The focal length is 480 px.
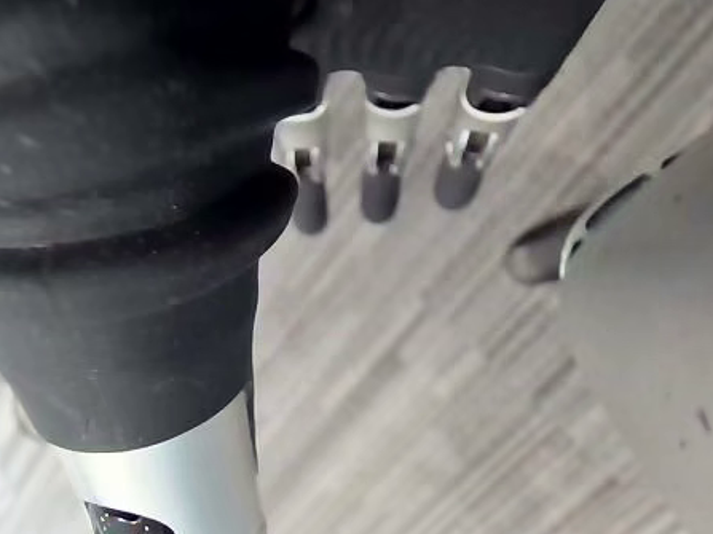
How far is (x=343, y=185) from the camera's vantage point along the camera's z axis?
666mm

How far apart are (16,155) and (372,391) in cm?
63.9

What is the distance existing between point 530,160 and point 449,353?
0.816ft

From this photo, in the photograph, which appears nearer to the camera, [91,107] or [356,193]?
[91,107]

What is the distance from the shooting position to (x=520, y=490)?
575 millimetres

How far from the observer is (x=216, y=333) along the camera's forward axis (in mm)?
58

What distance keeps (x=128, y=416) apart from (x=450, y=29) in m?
0.080

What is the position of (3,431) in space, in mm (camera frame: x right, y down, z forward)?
(-823, 384, 1100)

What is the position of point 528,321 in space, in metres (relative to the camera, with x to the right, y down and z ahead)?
(0.199, 0.063, 0.568)

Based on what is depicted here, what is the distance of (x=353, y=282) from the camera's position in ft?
2.172

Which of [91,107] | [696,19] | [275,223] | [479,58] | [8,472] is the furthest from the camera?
[8,472]

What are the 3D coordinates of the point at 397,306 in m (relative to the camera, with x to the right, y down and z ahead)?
(0.054, 0.053, 0.635)

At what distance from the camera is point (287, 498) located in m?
0.721

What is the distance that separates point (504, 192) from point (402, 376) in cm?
26.5

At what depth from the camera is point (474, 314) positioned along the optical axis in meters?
0.594

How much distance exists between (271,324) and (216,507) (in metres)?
0.671

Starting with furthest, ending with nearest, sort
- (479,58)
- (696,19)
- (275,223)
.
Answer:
(696,19)
(479,58)
(275,223)

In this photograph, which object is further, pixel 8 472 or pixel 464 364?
pixel 8 472

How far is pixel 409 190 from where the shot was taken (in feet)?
2.052

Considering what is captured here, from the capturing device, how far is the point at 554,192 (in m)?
0.555

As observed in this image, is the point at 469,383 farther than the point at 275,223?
Yes

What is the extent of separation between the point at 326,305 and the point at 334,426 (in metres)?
0.172

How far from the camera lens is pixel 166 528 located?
0.203ft
